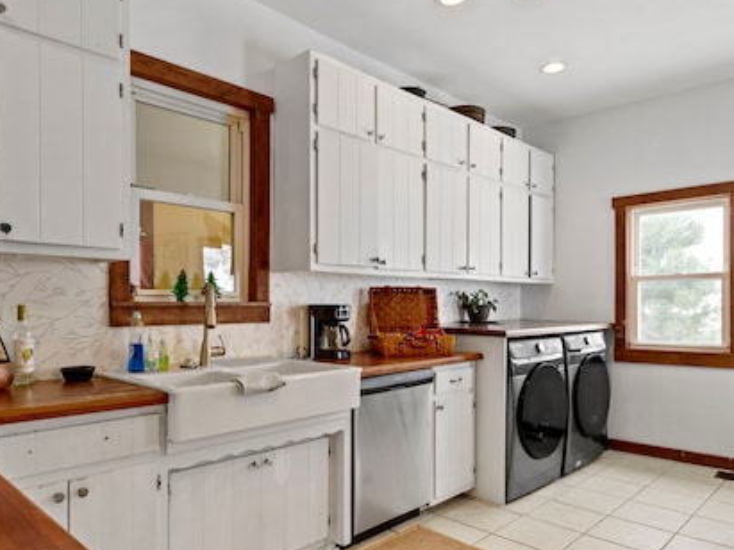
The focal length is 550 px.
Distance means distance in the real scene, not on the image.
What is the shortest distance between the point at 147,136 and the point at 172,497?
1.69m

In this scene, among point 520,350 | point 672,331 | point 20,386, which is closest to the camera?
point 20,386

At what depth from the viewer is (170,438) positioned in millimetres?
1945

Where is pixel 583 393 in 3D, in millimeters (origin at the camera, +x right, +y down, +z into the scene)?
(1603, 888, 4052)

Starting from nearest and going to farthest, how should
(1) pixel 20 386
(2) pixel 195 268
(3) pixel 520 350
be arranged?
(1) pixel 20 386 → (2) pixel 195 268 → (3) pixel 520 350

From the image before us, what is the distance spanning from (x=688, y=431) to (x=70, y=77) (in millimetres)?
4619

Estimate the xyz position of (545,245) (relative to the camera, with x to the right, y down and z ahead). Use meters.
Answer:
(1.59, -0.25, 4.92)

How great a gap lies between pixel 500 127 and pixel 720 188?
1.68 metres

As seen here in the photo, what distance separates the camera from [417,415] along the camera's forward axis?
302 cm

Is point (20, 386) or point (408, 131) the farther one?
point (408, 131)

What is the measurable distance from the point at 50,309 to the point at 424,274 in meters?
2.16

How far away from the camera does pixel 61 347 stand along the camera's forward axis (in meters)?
2.28

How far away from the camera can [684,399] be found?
4252 mm

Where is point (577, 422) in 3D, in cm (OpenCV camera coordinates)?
(155, 109, 400)

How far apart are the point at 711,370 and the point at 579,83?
7.83ft

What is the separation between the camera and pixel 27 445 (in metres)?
1.64

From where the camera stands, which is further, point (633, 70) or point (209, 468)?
point (633, 70)

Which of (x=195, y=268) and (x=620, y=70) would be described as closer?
(x=195, y=268)

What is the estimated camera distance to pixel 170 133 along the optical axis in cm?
279

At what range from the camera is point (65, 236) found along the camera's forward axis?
201cm

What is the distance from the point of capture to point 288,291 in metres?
3.18

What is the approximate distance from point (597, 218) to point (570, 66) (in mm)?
1429

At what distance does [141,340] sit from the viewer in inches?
96.7
